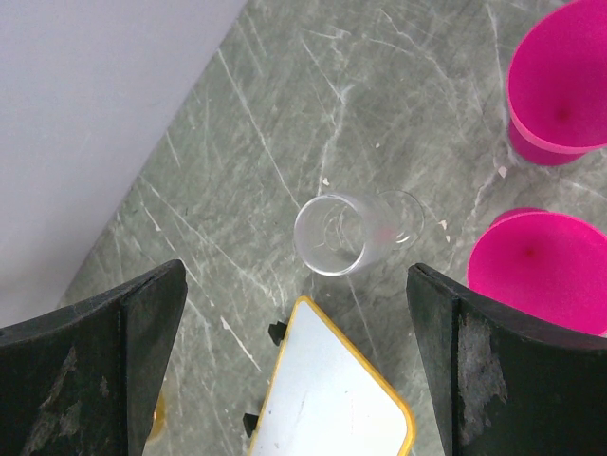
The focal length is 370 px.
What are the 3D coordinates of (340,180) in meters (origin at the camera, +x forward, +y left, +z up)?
(0.449, -0.036, 0.053)

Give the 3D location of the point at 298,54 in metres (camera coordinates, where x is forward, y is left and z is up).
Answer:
(0.463, 0.015, 0.212)

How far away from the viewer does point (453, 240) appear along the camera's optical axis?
1.293ft

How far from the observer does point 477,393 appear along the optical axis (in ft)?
0.300

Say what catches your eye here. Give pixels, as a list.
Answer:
- clear glass (332,233)

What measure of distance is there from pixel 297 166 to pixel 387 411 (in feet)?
0.964

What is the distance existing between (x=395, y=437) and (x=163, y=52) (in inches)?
19.54

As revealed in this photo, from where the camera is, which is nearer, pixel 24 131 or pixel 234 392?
pixel 24 131

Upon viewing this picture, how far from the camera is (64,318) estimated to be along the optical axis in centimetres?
8.4

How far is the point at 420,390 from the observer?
422 millimetres

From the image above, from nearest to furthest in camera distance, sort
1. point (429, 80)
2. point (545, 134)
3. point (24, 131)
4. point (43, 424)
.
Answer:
point (43, 424), point (545, 134), point (429, 80), point (24, 131)

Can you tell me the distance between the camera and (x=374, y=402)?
0.326 meters

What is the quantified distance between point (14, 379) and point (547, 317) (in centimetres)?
27.4

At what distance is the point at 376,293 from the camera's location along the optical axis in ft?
1.437

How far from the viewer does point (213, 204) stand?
54.2cm

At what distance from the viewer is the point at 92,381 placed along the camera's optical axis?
83mm

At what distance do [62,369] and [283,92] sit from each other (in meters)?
0.450

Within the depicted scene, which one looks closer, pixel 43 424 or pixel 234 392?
pixel 43 424
